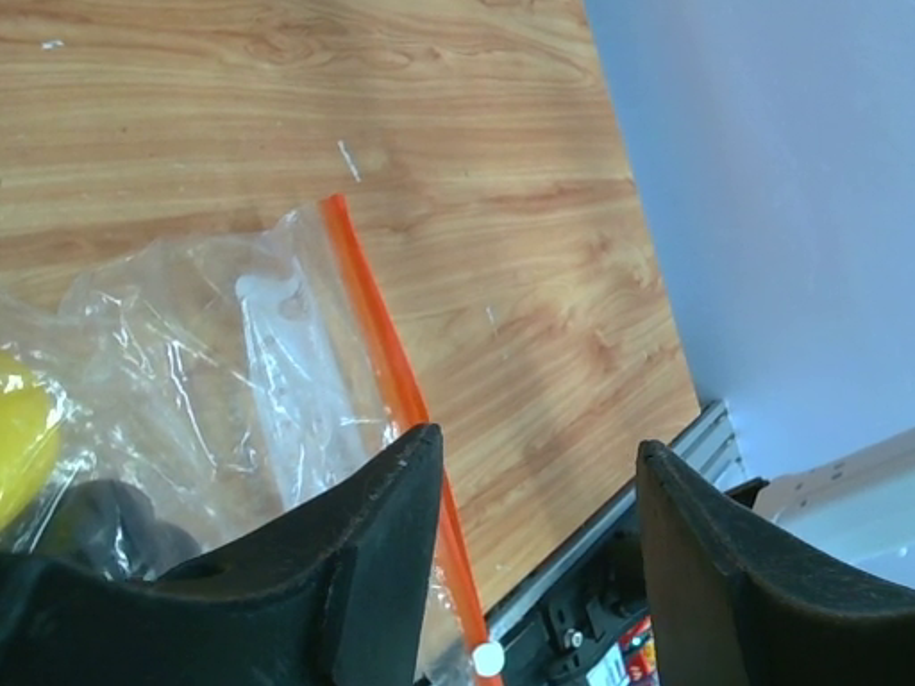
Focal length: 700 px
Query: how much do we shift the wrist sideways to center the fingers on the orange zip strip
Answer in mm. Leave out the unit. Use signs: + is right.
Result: -68
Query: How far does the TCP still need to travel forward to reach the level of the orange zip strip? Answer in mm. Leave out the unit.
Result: 117
